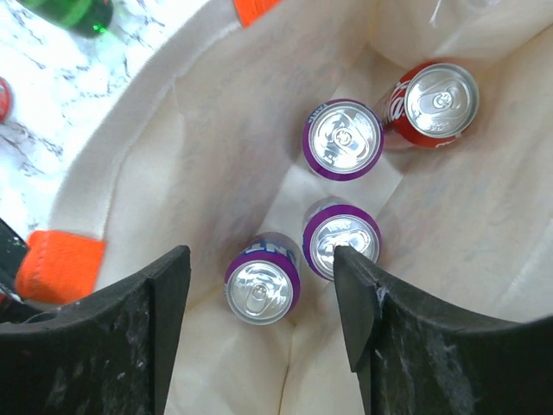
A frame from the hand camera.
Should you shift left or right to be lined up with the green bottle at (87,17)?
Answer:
left
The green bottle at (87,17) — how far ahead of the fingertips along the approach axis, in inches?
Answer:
around 11.5 inches
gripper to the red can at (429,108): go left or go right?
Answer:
right
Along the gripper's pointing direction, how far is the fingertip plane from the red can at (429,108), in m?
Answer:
around 0.137 metres
